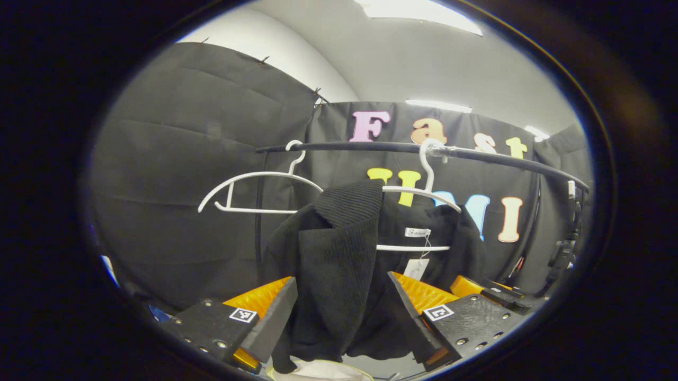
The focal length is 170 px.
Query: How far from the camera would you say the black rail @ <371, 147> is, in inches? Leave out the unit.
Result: 10.8
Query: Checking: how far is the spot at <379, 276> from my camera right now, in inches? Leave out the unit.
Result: 9.8
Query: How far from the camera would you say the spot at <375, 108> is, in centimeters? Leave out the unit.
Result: 106.1
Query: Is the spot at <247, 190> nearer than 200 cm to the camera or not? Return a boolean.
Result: true
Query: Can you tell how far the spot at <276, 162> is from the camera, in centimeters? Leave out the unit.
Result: 102.5
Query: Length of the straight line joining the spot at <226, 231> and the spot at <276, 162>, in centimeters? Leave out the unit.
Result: 57.8
